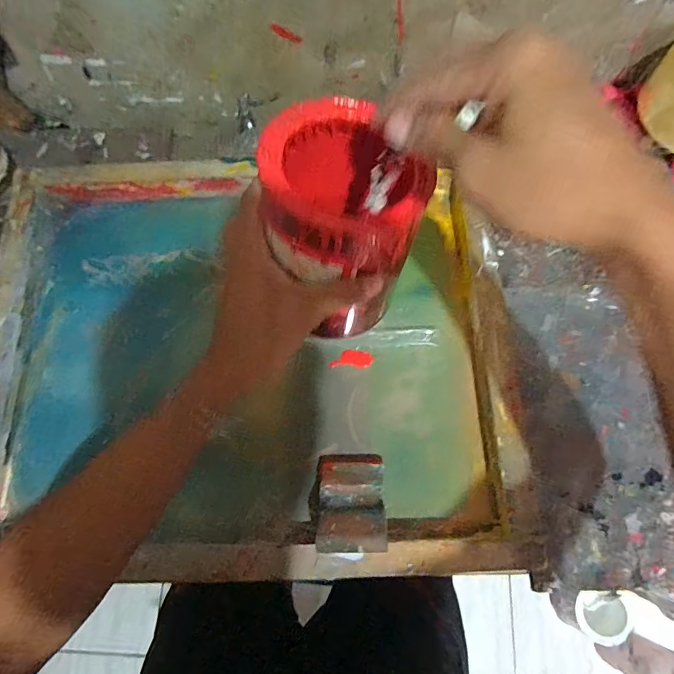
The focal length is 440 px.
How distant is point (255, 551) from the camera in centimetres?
39.2

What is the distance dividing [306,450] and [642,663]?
77.5 cm

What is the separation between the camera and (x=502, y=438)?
0.41 metres

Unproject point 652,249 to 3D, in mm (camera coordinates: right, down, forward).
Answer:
(125, -34, 174)

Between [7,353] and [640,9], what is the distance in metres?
0.76

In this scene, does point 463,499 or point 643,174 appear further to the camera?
point 463,499

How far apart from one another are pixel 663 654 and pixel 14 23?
4.284ft

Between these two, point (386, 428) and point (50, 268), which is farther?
point (50, 268)

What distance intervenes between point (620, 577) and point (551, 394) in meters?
0.18

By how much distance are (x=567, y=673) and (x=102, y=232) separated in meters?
1.18

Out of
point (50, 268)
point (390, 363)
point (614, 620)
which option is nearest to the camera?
point (390, 363)

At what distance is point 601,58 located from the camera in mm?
532

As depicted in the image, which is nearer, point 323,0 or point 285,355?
point 285,355

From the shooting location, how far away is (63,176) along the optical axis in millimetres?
554

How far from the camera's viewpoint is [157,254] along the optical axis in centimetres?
54.9

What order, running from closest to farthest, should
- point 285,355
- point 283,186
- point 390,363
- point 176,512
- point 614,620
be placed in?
point 283,186
point 285,355
point 176,512
point 390,363
point 614,620

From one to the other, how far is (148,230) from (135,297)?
0.281 feet

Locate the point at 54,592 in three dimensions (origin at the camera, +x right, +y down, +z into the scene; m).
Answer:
(-0.181, 0.166, 0.279)

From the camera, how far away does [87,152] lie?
61.2 centimetres

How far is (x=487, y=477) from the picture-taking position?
42.8cm

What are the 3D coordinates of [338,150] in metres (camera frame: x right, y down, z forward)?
(0.002, -0.140, 0.350)

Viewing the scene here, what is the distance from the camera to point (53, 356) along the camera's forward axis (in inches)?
20.00

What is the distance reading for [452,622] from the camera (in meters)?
0.46
